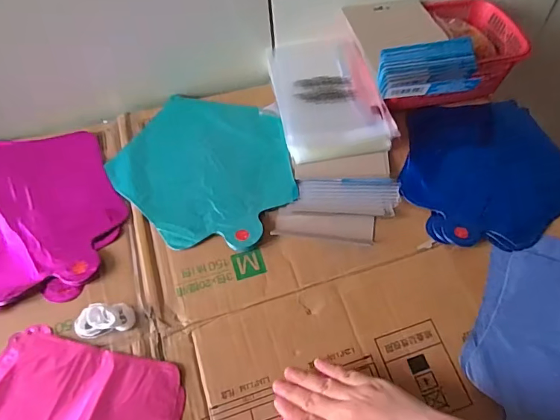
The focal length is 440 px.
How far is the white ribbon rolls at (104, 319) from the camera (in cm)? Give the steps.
Endpoints: (73, 328), (135, 312)
Actual span: about 6.4 cm
Span in pixels = sqrt((135 - 73)^2 + (328 - 312)^2) = 64 px
Depth = focal length * actual span / span in pixels = 440 * 6.4 / 64 = 44.0 cm
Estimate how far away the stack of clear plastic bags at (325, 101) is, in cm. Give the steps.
Endpoints: (318, 39), (342, 158)
Actual span: about 16.4 cm
Span in pixels = sqrt((342 - 318)^2 + (158 - 39)^2) = 121 px
Depth = focal length * actual span / span in pixels = 440 * 16.4 / 121 = 59.6 cm
